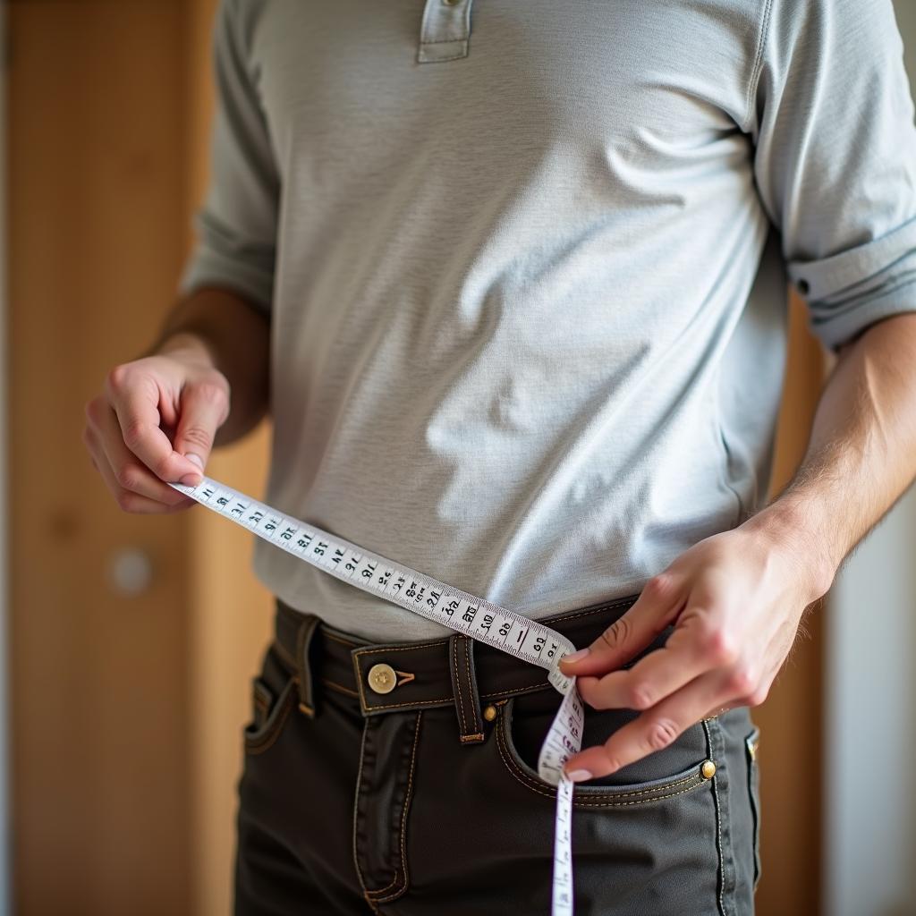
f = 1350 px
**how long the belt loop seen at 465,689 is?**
6.3 centimetres.

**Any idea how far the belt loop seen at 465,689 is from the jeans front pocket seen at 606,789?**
9.5 centimetres.

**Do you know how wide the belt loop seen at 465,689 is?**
1.3 centimetres.

